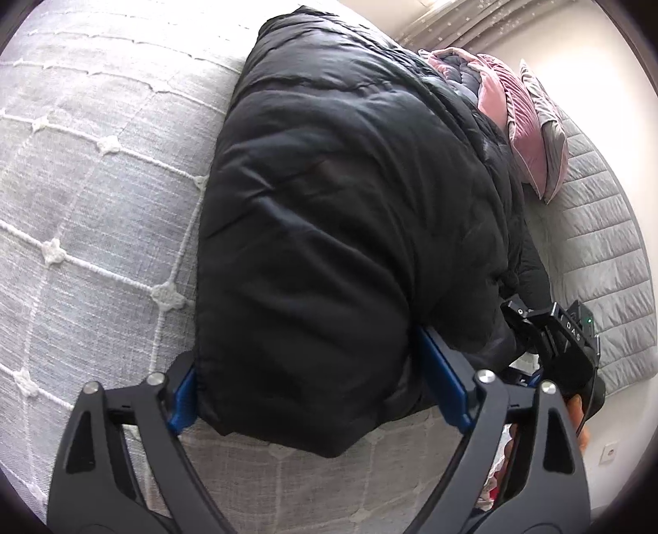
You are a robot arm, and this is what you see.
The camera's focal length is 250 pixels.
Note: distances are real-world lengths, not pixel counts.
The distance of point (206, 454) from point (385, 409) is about 3.6 inches.
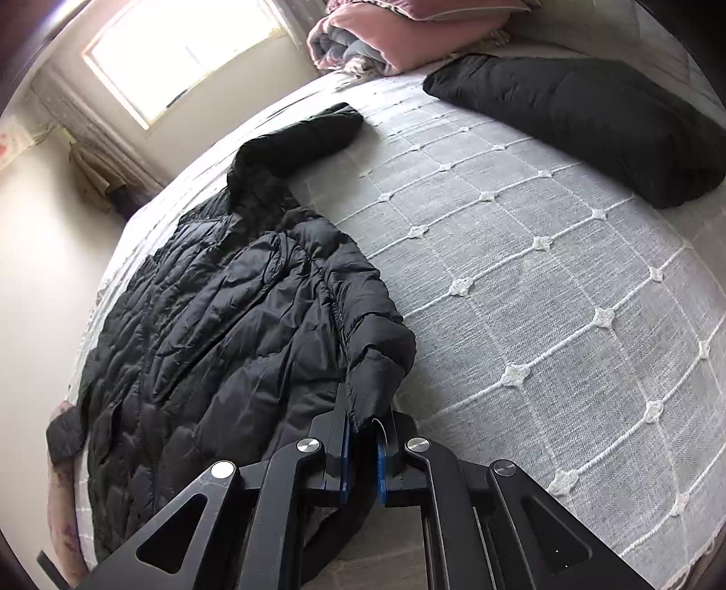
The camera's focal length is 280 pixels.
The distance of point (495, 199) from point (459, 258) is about 2.9 inches.
